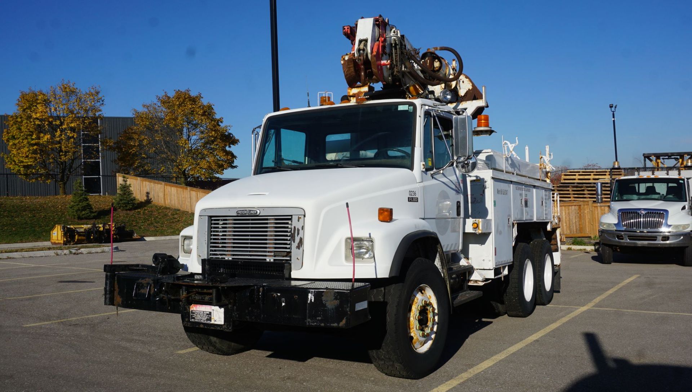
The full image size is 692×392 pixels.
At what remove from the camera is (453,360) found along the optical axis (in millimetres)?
6188

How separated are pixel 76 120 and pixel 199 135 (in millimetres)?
8554

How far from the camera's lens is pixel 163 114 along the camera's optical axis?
38094 millimetres

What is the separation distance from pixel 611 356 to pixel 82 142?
40.9 m

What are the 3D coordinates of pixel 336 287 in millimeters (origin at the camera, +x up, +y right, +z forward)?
(-705, -74, 4574)

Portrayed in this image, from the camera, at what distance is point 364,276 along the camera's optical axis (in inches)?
189

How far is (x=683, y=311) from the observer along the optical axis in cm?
895

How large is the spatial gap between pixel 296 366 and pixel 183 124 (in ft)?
110

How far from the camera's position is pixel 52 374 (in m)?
5.62

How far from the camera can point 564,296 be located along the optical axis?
416 inches

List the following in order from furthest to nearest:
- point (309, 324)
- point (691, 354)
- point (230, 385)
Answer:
1. point (691, 354)
2. point (230, 385)
3. point (309, 324)

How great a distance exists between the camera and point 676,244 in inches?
603

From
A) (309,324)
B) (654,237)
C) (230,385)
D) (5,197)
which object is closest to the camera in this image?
(309,324)

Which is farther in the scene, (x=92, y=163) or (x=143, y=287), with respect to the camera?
(x=92, y=163)

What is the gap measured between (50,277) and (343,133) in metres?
10.4

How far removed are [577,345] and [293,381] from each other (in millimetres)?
3437

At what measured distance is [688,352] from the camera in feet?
21.2

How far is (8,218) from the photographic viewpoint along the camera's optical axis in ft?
98.1

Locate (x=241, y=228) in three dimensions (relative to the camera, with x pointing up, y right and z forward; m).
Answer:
(-0.29, -0.93, 5.28)

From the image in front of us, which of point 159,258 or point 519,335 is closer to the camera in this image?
point 159,258

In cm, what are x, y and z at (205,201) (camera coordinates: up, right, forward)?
(-5, -133, 561)

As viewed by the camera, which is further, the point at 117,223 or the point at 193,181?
the point at 193,181

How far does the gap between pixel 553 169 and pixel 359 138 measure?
19.4 ft
